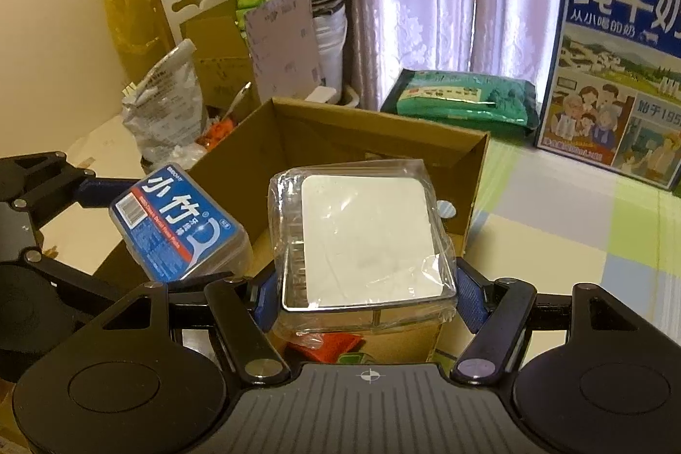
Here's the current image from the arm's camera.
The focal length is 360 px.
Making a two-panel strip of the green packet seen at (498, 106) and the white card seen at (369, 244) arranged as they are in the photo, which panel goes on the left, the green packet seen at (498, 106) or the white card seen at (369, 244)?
the white card
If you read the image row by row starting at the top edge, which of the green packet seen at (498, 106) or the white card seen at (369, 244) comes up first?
the green packet
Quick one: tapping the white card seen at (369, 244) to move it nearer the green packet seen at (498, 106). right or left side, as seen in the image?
left
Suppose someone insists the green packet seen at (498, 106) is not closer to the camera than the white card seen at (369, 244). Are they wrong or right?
right
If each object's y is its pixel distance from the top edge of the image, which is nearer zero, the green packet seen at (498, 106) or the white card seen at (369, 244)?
the green packet
